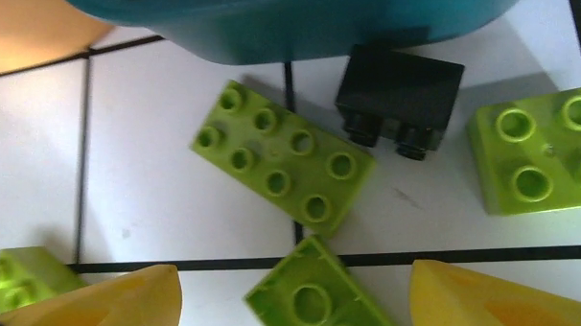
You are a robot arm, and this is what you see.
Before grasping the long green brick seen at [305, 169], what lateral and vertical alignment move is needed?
Right by 0.5 cm and up by 0.7 cm
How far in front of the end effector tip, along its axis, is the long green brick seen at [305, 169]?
About 4.4 cm
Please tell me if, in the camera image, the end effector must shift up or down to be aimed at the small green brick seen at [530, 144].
Up
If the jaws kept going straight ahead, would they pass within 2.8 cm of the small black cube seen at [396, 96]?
No
